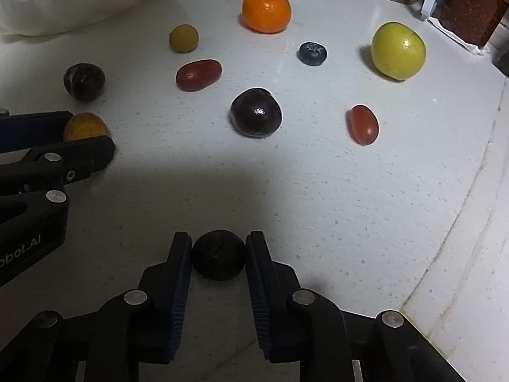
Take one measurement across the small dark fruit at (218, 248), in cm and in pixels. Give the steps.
True size ≈ 2.1 cm
Edges: (218, 229), (218, 281)
Apparent size = 281 - 229 = 52 px
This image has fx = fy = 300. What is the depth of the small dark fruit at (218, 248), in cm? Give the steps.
Distance = focal length * true size / apparent size = 300 * 2.1 / 52 = 12.1 cm
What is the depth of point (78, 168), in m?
0.123
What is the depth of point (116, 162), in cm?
15.6
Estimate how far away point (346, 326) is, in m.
0.067
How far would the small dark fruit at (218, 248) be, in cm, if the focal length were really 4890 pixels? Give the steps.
Distance = focal length * true size / apparent size = 4890 * 2.1 / 52 = 197.5 cm
